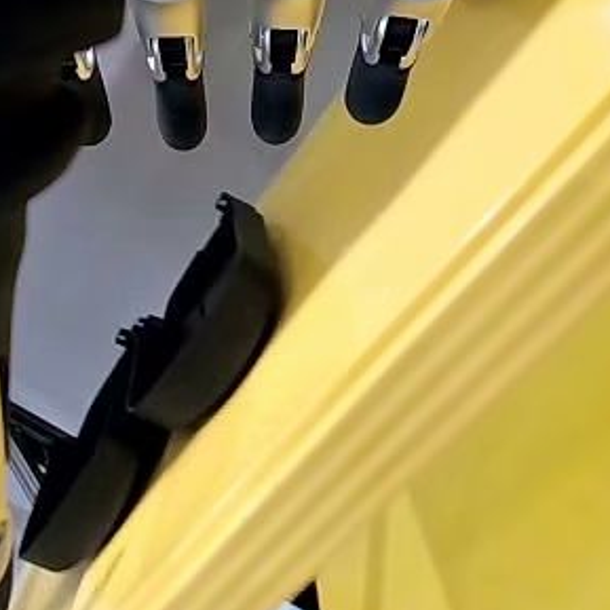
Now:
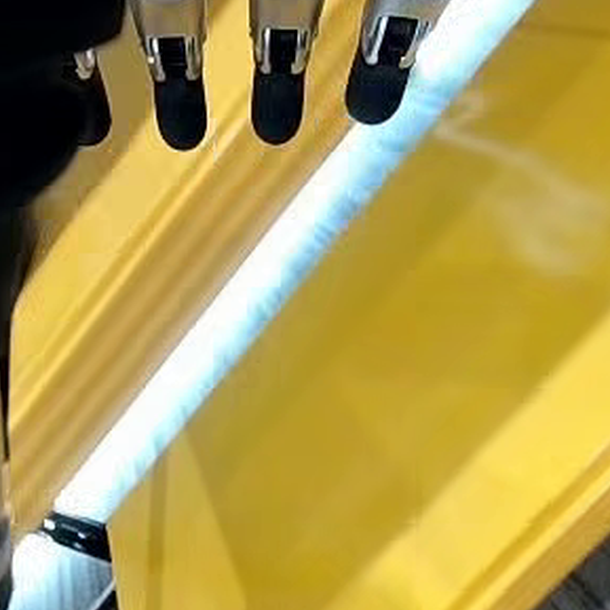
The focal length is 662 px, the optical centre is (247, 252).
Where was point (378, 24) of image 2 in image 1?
on the gripper
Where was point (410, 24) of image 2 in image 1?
on the gripper
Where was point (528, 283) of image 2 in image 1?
out of view
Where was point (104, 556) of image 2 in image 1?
out of view
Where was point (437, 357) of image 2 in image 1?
out of view
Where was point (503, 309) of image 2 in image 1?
out of view
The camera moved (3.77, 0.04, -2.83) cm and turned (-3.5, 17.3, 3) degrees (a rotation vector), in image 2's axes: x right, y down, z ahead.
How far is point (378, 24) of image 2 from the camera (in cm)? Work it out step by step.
Match in image 1: it moves with the camera, so can't triangulate
Depth by eye ≈ 13.8 cm
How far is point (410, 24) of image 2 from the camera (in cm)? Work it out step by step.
Match in image 1: it moves with the camera, so can't triangulate
Depth by eye ≈ 13.5 cm
